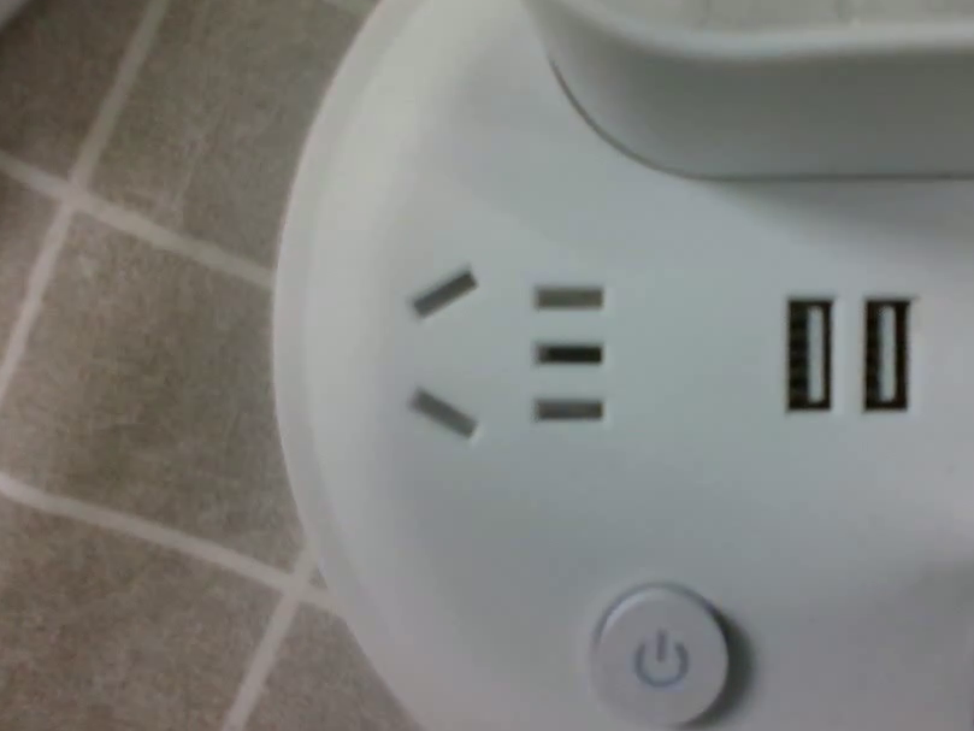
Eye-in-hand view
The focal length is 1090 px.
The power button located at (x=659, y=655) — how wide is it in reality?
15 mm
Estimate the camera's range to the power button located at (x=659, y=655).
122 mm
